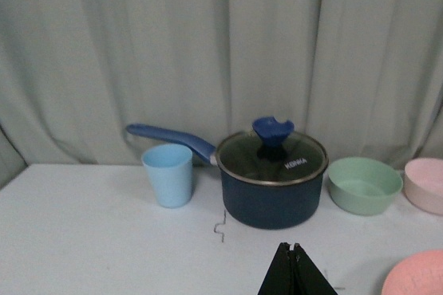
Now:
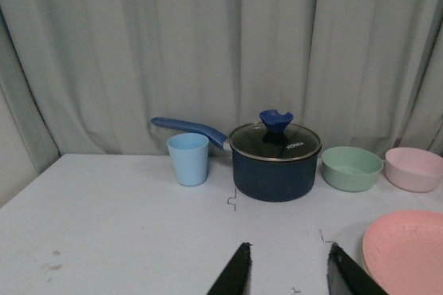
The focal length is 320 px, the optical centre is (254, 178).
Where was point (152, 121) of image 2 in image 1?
[127, 129]
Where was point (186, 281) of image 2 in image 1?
out of view
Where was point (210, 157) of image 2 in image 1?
[196, 169]
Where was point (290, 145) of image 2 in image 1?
[290, 163]
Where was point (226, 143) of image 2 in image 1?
[213, 157]
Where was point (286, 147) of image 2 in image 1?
[285, 166]
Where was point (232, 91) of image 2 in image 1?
[221, 93]
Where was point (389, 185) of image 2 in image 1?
[409, 206]
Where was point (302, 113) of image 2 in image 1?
[305, 119]
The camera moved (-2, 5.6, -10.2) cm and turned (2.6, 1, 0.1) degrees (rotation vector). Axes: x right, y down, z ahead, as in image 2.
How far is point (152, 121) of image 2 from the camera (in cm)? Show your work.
Match in image 1: (127, 129)
Lens distortion: small
Corrected for the turn = (127, 129) rotated by (-2.6, -1, -0.1) degrees = (121, 144)
Shift in x = 121 - 152 = -31 px
Pixels from centre = 121 - 254 = -133 px
Depth = (focal length * move right - pixels from centre * move ahead) / shift = (320 * (-2) - (-133) * (-10.2)) / (-31) = (-640 - 1356.6) / (-31) = -1996.6 / (-31) = 64.4 cm
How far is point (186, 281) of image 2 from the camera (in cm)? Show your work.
Match in image 1: out of view, so can't triangulate
Depth by eye: about 41.9 cm
